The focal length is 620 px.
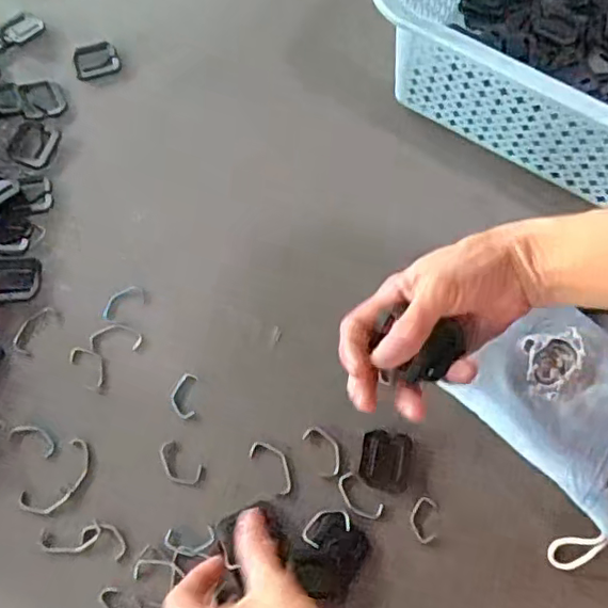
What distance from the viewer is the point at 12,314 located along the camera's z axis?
0.454 meters

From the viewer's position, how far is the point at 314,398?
44.5 cm

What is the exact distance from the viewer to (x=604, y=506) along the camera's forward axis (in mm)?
402

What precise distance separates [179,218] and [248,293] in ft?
0.286

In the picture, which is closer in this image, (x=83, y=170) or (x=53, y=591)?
(x=53, y=591)

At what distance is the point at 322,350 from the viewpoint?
0.466m

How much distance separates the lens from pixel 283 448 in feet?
1.409

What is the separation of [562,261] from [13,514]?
14.81 inches

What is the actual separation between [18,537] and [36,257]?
20.0 cm

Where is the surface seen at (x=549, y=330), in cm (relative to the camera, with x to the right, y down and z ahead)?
(17.5, 1.9, 44.1)

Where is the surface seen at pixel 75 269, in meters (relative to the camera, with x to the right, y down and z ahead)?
(-0.175, -0.027, 0.475)

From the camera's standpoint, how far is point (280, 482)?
42.0 centimetres

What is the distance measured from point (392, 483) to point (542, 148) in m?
0.283

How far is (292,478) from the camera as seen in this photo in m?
0.422

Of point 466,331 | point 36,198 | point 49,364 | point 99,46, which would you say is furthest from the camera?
point 99,46

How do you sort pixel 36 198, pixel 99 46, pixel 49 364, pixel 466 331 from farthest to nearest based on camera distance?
pixel 99 46
pixel 36 198
pixel 49 364
pixel 466 331

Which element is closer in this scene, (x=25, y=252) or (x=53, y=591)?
(x=53, y=591)

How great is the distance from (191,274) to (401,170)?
199mm

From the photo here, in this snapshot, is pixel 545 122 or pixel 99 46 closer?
pixel 545 122

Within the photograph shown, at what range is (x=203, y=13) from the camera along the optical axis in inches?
22.59

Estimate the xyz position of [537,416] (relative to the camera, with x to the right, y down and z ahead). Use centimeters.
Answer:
(15.8, 7.6, 42.2)

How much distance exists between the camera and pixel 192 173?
0.522 metres

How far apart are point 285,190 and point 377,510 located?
263 mm
